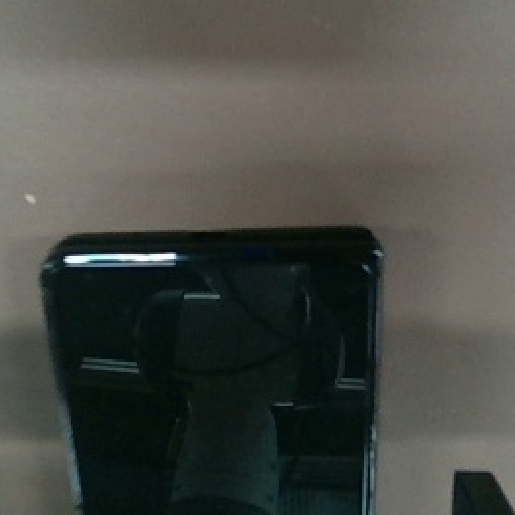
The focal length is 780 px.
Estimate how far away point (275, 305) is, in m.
0.17
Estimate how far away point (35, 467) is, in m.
0.19
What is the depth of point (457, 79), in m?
0.16
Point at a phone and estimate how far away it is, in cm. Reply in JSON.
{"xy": [217, 352], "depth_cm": 17.0}
